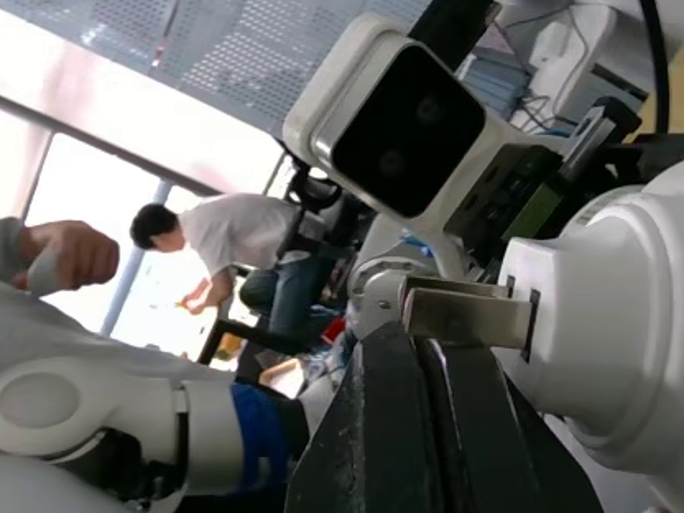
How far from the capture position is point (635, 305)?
0.274 feet

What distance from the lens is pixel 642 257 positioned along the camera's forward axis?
0.085 meters

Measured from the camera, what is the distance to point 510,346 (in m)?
0.089

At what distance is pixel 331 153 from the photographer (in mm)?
179

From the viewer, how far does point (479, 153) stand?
0.650 feet

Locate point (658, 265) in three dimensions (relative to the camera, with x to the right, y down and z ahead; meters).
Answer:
(0.042, 0.001, 0.083)

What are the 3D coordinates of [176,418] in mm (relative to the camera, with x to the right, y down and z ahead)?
(-91, 90, 355)

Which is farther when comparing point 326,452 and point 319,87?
point 319,87

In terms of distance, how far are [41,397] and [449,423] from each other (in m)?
0.300

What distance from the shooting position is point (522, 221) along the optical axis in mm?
195

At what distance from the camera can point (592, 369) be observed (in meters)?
0.084

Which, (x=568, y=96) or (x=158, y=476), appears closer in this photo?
(x=158, y=476)

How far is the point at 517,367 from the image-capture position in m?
0.091

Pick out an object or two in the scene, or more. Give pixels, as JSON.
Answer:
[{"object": "white shirt", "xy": [219, 231]}]

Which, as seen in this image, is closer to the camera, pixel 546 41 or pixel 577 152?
pixel 577 152

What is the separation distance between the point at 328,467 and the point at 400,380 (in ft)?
0.043

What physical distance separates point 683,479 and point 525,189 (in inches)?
4.92

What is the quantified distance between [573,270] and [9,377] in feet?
1.028
